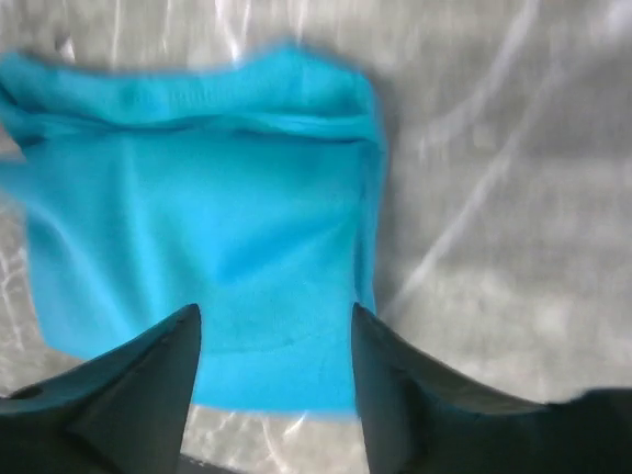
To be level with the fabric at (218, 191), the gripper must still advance 3.0 inches.
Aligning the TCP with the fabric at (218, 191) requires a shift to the left.
